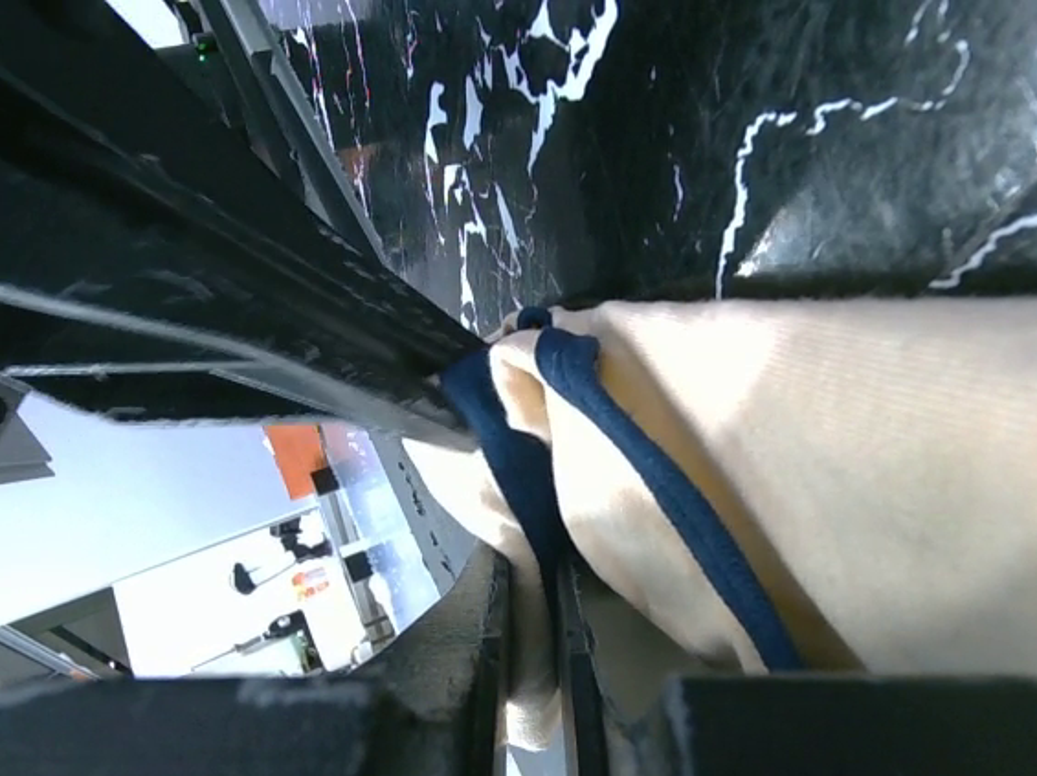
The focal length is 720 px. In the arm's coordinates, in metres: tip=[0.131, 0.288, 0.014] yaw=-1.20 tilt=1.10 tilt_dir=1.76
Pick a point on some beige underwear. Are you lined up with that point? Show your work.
Beige underwear: at (869, 496)
Spot straight below the gripper: (571, 528)
Offset right in the picture ≈ 0.065 m
Offset up in the picture ≈ 0.069 m
Picture right, in the arm's axes = (cos(yaw), sin(yaw)) = (cos(-1.20), sin(-1.20)) = (0.362, -0.932)
Picture up, in the arm's axes = (-sin(yaw), cos(yaw)) = (0.932, 0.362)
Move = offset right * picture right + offset up * picture up = 0.065 * (0.362, -0.932) + 0.069 * (0.932, 0.362) = (0.088, -0.036) m
Target = tip + move = (0.131, 0.288) + (0.088, -0.036) = (0.219, 0.252) m
Distance to move = sqrt(0.088^2 + (-0.036)^2) = 0.095 m
Lined up (within 0.02 m)? 0.095 >= 0.02, so no
